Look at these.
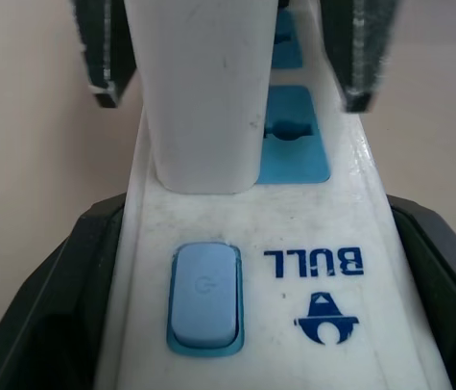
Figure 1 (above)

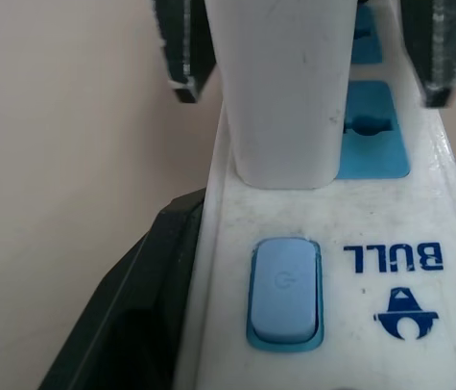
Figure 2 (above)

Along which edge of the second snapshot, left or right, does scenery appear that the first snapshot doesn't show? Left.
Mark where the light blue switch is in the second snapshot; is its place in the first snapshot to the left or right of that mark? Left.
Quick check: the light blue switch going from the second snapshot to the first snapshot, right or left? Left.
